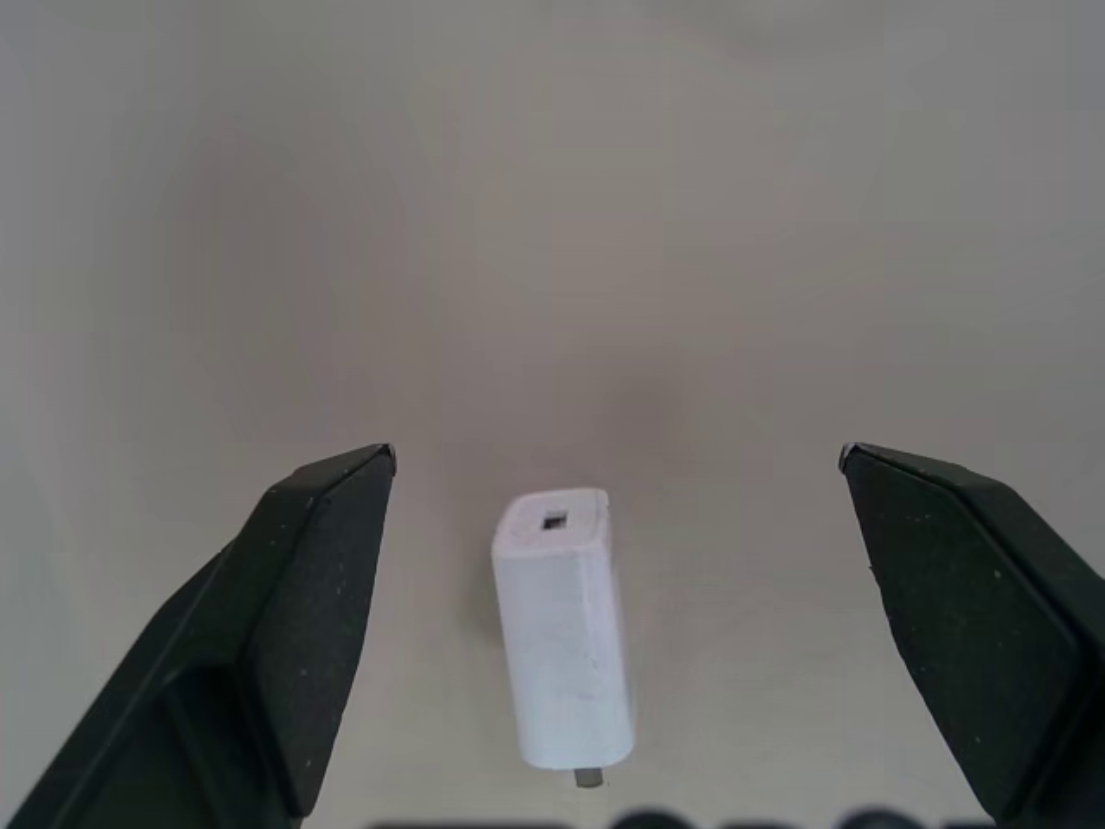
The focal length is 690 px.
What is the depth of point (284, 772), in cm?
6.4
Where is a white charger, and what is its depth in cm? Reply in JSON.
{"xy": [561, 631], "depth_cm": 14.3}
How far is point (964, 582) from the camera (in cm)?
7.3
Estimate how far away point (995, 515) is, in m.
0.071
